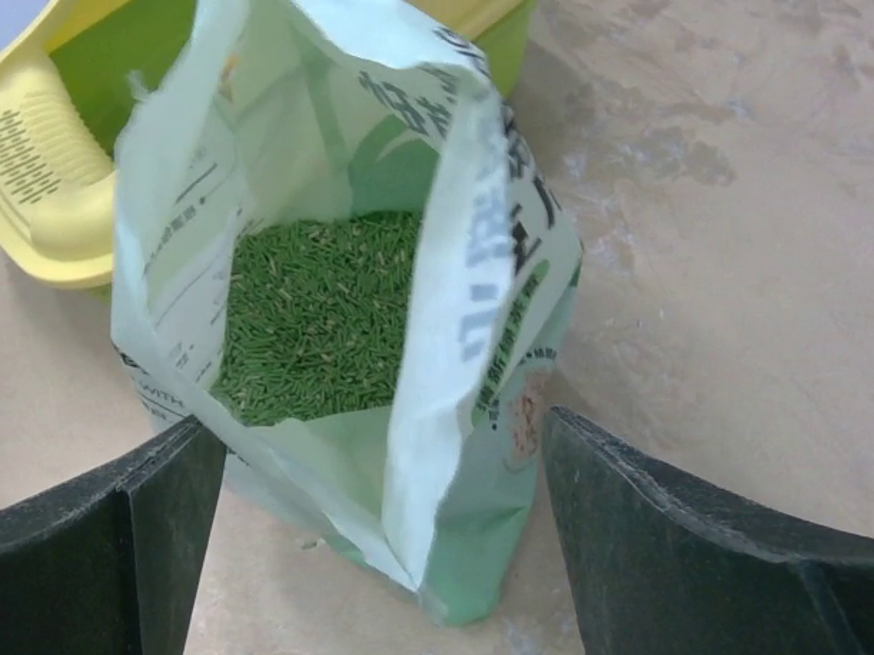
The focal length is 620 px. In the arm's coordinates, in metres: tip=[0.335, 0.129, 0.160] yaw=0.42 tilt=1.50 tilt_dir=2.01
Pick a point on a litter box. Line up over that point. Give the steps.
Litter box: at (46, 96)
Where the gripper would land: (458, 555)
Gap right in the image ~ -0.248 m
Gap up in the image ~ 0.300 m
Image right, in the arm's axes = (cos(yaw), sin(yaw)) = (cos(0.42), sin(0.42)) = (0.913, 0.408)
Image up, in the arm's axes = (-sin(yaw), cos(yaw)) = (-0.408, 0.913)
Move = gap right * image right + gap up * image up = -0.248 * (0.913, 0.408) + 0.300 * (-0.408, 0.913) = (-0.349, 0.173) m
Target = tip + move = (0.335, 0.129) + (-0.349, 0.173) = (-0.014, 0.302) m
Length of the move = sqrt((-0.349)**2 + 0.173**2) = 0.390 m
Lined up to begin with (within 0.02 m)? 0.390 >= 0.02, so no
